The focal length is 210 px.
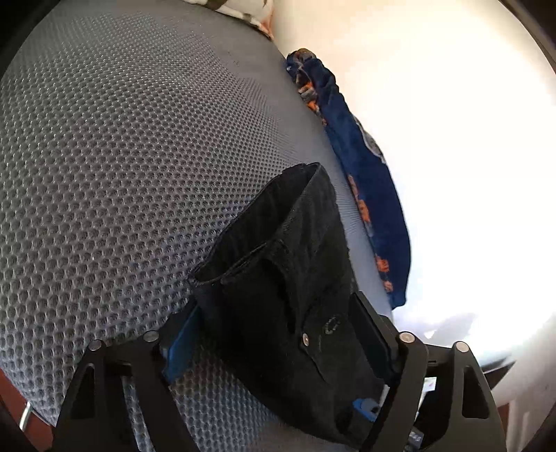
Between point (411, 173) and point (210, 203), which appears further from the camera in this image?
point (411, 173)

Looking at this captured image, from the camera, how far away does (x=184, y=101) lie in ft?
0.410

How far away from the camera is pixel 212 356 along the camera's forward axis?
0.327ft

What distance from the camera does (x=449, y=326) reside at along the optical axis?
0.730 metres

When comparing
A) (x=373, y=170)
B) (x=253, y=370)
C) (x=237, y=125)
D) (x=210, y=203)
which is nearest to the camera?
(x=253, y=370)

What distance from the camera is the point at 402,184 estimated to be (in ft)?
1.701

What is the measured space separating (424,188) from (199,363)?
64.9cm

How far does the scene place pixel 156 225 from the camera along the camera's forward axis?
9.6 centimetres

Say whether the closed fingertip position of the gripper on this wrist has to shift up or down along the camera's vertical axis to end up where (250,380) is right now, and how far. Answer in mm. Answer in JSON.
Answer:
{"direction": "down", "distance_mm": 51}

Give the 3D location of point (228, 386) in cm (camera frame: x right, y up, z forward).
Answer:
(-2.9, -8.9, 10.2)

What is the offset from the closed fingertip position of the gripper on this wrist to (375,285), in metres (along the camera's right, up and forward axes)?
(0.257, -0.096, 0.381)

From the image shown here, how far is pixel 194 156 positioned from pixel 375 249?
0.538 metres

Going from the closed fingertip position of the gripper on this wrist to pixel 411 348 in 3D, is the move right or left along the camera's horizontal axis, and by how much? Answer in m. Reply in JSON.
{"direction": "right", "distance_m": 0.048}

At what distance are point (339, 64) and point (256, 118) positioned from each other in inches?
16.32

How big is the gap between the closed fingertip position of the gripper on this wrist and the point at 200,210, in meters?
0.068

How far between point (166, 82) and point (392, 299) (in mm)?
779

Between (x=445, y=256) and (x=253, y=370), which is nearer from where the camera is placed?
(x=253, y=370)

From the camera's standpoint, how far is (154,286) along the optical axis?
0.287 feet

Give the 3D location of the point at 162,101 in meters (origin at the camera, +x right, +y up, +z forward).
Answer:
(-0.077, 0.090, 0.108)

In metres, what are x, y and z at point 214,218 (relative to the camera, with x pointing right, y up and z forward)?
(-0.040, 0.011, 0.133)

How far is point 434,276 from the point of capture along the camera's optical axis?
0.628m

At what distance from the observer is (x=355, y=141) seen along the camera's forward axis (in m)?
0.421

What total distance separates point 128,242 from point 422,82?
0.665 m

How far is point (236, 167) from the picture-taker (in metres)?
0.161

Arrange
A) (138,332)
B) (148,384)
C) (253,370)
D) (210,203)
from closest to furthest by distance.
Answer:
(148,384), (138,332), (253,370), (210,203)

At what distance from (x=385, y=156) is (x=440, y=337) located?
3.155 feet

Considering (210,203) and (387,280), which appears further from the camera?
(387,280)
